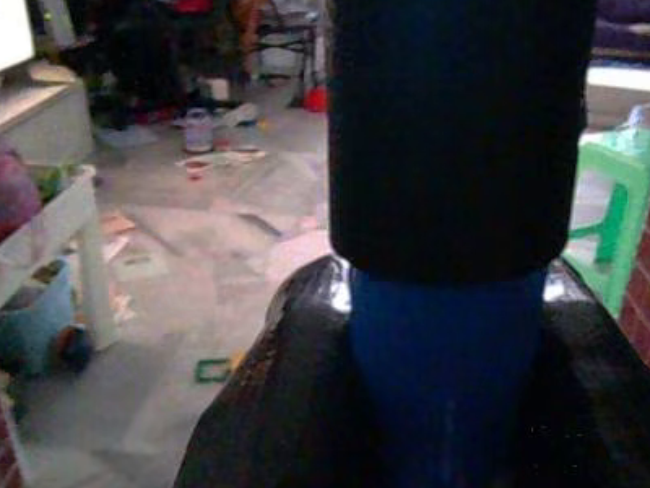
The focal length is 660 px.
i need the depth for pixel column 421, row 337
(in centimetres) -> ~6.3cm.
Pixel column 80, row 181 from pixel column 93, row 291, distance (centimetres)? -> ~25.1cm.
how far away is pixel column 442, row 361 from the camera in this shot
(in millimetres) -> ~64mm.
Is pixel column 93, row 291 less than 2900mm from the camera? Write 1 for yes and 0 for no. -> 1
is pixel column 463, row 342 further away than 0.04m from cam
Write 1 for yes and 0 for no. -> 1
